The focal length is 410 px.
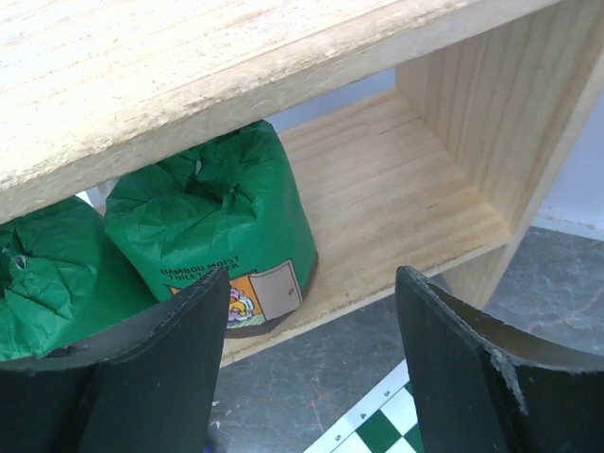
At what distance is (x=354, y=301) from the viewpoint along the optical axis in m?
0.308

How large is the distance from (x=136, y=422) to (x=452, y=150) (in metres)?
0.337

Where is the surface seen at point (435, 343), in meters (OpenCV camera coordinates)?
(0.033, 0.029, 0.098)

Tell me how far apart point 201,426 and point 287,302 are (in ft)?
0.538

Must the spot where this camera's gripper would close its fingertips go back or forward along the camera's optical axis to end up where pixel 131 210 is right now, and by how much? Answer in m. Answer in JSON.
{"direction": "forward", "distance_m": 0.081}

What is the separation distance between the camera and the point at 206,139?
140 millimetres

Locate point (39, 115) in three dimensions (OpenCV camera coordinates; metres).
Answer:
(-0.089, -0.038, 0.140)

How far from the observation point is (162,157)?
13.9 centimetres

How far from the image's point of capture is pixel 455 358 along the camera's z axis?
0.084 meters

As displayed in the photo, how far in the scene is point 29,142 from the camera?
5.28 inches

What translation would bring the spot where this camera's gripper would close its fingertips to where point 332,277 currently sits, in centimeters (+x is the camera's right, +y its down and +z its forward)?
(2.0, 2.3, 17.1)

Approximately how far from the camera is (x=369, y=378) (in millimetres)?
478

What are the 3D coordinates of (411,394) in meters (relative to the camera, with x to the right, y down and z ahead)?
(0.125, 0.192, 0.460)

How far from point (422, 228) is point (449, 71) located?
122 millimetres

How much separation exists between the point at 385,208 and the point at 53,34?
255mm

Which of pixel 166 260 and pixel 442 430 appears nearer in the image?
pixel 442 430

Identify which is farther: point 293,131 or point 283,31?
point 293,131

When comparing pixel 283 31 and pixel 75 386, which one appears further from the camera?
pixel 283 31

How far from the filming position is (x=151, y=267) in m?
0.221

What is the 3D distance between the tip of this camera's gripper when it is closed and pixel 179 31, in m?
0.102

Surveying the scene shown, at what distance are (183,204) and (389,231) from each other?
172mm

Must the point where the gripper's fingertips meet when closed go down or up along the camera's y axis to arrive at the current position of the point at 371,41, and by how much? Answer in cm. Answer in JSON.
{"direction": "up", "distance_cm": 7.8}

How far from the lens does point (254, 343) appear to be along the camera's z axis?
1.005 ft

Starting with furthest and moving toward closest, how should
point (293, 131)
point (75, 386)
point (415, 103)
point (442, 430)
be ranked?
point (293, 131), point (415, 103), point (442, 430), point (75, 386)

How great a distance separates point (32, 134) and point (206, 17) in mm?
73

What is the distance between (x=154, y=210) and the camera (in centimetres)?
22.6

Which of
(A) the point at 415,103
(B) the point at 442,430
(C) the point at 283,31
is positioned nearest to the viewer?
(B) the point at 442,430
